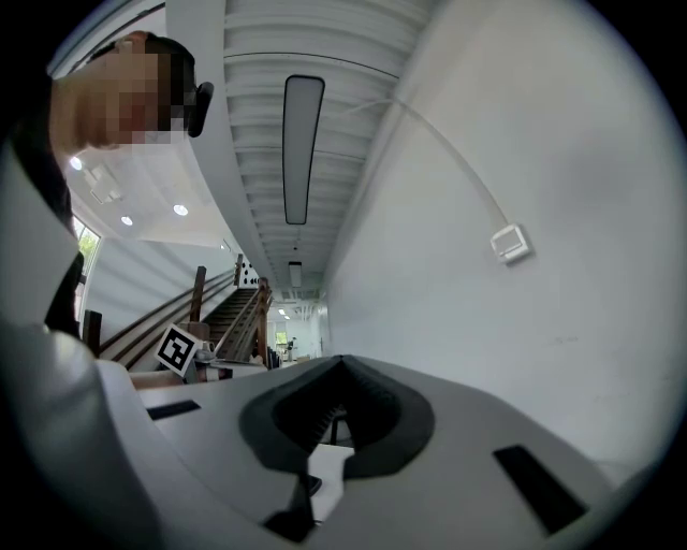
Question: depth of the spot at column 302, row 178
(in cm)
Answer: 103.9 cm

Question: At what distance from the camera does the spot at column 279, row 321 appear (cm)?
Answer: 594.8 cm

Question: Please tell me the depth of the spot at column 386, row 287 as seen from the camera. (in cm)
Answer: 100.8 cm

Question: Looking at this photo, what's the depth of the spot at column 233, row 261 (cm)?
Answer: 469.5 cm

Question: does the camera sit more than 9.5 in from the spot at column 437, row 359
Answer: Yes

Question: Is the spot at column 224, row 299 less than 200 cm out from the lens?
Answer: No

